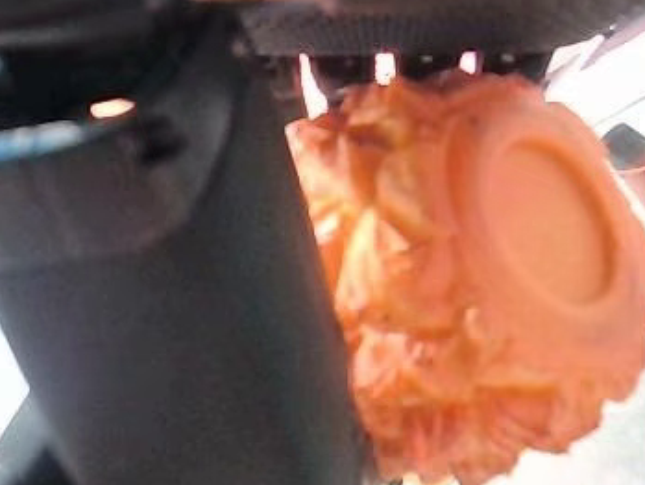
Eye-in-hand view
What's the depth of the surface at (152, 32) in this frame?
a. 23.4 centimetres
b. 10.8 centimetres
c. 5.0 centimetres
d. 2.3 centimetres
c

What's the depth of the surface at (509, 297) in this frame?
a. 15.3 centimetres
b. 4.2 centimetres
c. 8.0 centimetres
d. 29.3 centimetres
c

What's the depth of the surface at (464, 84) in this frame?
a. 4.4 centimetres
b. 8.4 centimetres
b

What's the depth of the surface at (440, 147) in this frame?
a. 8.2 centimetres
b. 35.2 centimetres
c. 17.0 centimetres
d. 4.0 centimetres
a

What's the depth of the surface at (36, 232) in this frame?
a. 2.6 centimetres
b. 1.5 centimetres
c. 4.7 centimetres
c

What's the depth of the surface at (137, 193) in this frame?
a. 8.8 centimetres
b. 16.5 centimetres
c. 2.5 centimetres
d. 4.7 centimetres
d

